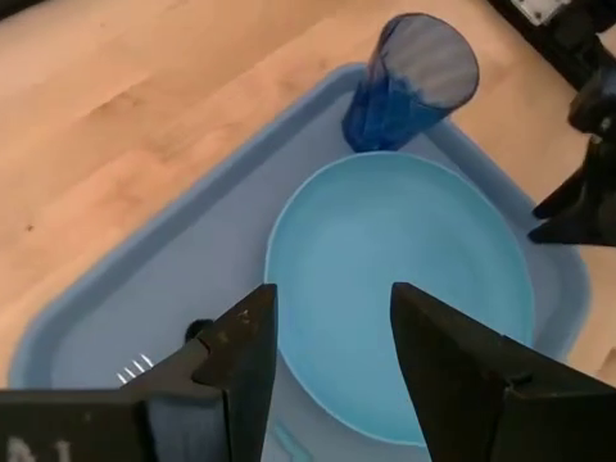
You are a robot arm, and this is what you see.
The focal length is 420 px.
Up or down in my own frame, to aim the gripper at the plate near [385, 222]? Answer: Down
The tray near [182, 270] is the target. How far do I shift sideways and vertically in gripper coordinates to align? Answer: 4.1 in to the left, then 3.4 in down
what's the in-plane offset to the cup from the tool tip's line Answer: 2.6 in to the right, then 1.5 in up
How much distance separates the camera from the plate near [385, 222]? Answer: 15.4 in
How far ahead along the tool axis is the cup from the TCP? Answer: 9.8 in
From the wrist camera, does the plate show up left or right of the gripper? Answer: Right
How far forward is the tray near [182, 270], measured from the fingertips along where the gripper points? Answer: 8.2 in
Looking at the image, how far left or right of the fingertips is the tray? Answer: 4.1 in to the left
